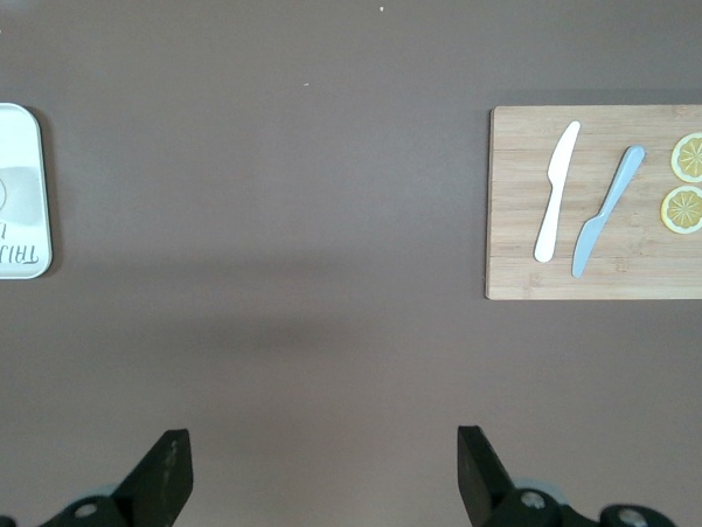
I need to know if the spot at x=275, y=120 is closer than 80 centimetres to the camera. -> yes
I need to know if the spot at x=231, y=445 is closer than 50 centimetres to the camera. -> no
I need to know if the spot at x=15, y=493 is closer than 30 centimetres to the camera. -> no
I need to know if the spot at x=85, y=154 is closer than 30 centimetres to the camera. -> no
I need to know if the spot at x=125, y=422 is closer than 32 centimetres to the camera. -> no
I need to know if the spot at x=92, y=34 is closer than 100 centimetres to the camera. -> yes
